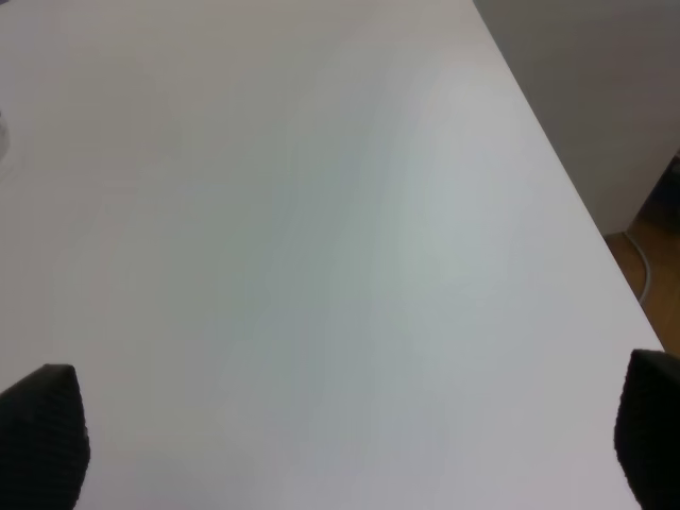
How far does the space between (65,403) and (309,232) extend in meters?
0.33

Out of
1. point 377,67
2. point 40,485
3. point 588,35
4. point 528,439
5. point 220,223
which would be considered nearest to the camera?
point 40,485

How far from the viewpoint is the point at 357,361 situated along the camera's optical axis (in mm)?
374

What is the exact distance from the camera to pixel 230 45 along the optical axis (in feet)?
1.84

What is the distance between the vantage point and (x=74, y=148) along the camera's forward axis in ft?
1.55

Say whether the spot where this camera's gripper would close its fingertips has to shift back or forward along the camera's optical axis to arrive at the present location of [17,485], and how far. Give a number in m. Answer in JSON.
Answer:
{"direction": "back", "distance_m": 0.029}

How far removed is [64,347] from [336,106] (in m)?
0.27

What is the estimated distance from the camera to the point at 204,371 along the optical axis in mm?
366

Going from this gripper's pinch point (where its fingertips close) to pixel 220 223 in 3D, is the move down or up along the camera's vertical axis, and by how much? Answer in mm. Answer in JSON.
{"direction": "up", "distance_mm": 51}

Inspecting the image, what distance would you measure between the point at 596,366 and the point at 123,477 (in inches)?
10.52

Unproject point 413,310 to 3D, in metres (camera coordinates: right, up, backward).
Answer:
(0.044, -0.034, -0.398)

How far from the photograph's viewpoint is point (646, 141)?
3.484 ft

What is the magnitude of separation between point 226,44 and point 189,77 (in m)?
0.05

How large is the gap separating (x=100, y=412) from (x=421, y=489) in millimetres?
173

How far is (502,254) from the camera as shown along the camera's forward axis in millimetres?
430

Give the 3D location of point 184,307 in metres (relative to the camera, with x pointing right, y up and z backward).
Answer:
(-0.095, -0.032, -0.392)

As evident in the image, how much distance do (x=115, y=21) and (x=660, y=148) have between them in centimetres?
88.9

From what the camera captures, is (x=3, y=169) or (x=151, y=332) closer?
(x=151, y=332)

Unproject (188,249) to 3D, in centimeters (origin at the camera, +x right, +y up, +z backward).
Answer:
(-10.0, 0.4, -42.0)

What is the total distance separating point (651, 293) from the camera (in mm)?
1396

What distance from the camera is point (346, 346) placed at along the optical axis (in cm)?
38.0

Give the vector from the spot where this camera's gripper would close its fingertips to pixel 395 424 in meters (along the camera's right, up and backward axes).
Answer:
(0.026, -0.062, -0.232)

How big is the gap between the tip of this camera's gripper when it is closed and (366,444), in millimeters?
235

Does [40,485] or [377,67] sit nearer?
[40,485]

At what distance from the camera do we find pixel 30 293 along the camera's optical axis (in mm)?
393

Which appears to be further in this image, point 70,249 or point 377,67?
point 377,67

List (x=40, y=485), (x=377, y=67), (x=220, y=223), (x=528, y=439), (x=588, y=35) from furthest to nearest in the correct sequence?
(x=588, y=35), (x=377, y=67), (x=220, y=223), (x=528, y=439), (x=40, y=485)
